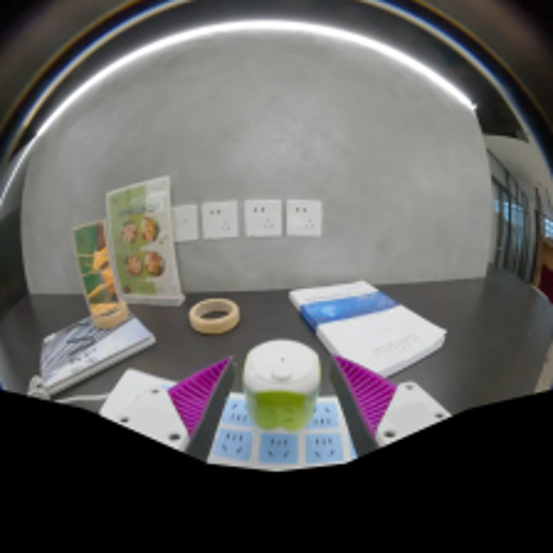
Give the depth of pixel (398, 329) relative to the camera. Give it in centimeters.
around 34.2cm
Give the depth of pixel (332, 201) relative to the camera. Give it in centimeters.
around 50.9cm
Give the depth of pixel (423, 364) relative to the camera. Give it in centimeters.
around 27.4cm
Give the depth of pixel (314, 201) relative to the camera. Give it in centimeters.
around 50.3cm
